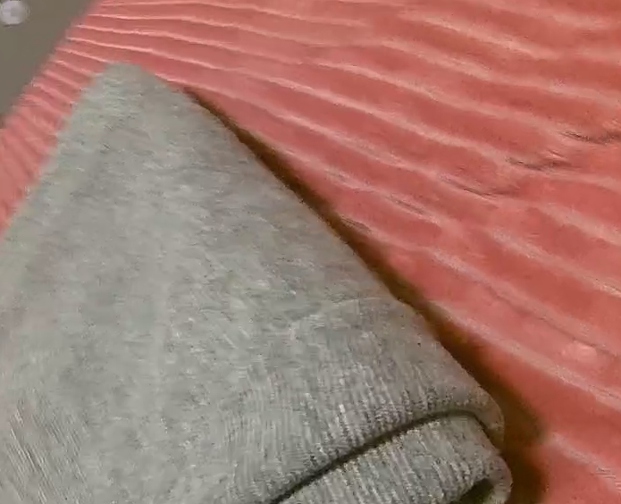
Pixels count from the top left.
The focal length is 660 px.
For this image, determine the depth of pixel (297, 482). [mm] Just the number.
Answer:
96
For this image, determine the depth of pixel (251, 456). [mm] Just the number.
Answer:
101
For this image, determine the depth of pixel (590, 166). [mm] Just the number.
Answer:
151
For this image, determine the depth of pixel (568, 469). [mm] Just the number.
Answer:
118
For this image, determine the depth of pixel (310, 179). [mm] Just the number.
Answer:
215
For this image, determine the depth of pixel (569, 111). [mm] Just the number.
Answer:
162
